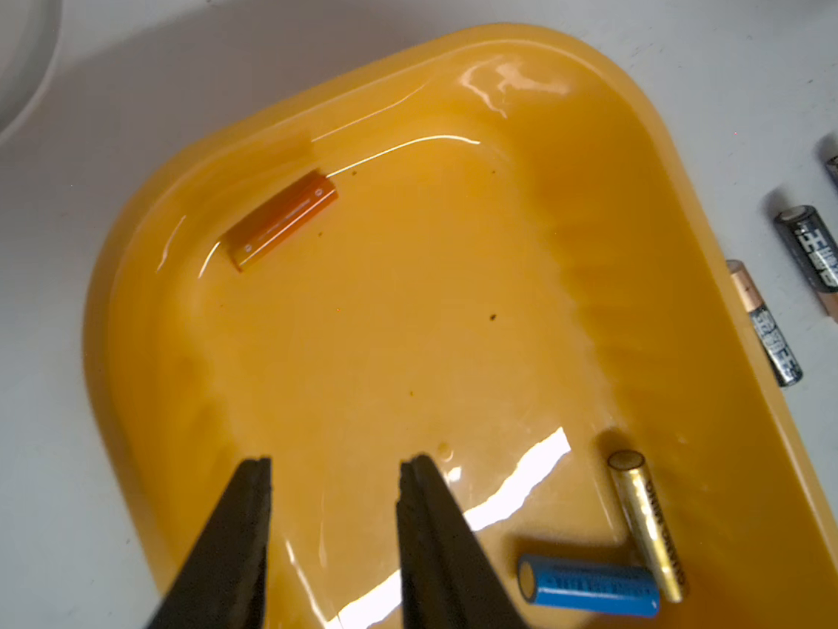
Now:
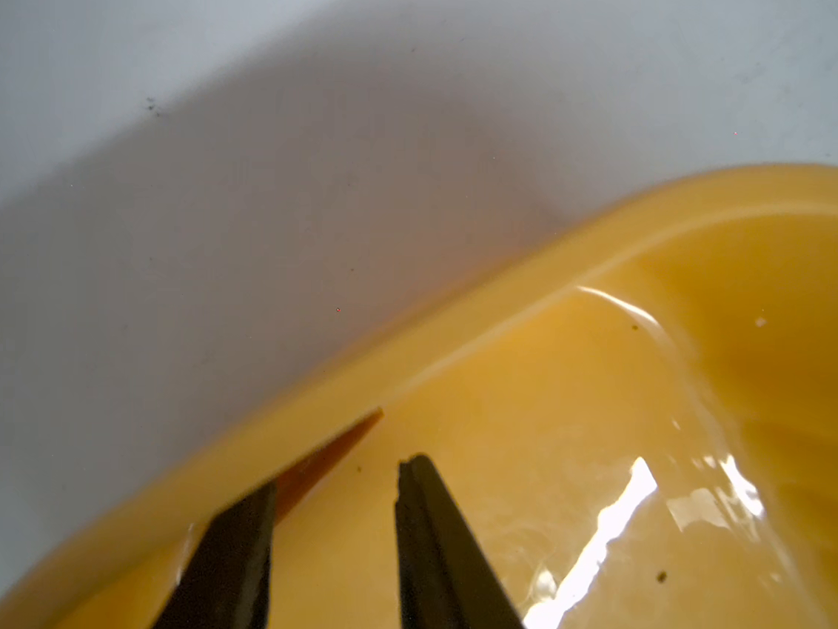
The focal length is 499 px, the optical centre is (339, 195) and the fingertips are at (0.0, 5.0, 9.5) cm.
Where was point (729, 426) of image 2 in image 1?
[537, 231]
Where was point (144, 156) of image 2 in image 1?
[202, 30]
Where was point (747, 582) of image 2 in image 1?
[543, 326]
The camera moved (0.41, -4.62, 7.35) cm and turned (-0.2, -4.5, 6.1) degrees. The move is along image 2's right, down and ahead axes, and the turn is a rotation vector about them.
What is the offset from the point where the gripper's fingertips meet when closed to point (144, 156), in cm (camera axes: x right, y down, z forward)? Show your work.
Match in image 1: (202, 30)
Lens distortion: small, but non-square pixels can throw off triangulation
Depth ≈ 12.1 cm
Right of the camera = (x − centre x) × depth ÷ focal length = (144 − 339) × 12.1 ÷ 499 = -4.7 cm
Down from the camera = (y − centre y) × depth ÷ focal length = (156 − 195) × 12.1 ÷ 499 = -0.9 cm
Offset = (right, down, depth) − fingertips = (-4.7, -0.9, 12.1) − (0.0, 5.0, 9.5) = (-4.7, -5.9, 2.6) cm
Between the fingers? no
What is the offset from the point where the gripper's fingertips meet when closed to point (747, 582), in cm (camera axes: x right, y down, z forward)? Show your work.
Match in image 1: (543, 326)
Lens distortion: small
Corrected for the turn = (543, 326) rotated by (0.2, 4.5, -6.1) degrees = (603, 304)
Parallax in y = 304 − 582 = -278 px
Pixels from centre = 304 − 195 = 109 px
Depth = (focal length × move down − pixels from centre × move ahead) ÷ parallax = (499 × (-4.62) − 109 × 7.35) ÷ (-278) = (-2305.38 − 801.15) ÷ (-278) = -3106.53 ÷ (-278) = 11.2 cm
Right of the camera ≈ 9.2 cm
Down from the camera ≈ 8.2 cm
Offset = (right, down, depth) − fingertips = (9.2, 8.2, 11.2) − (0.0, 5.0, 9.5) = (9.2, 3.2, 1.7) cm
Between the fingers? no
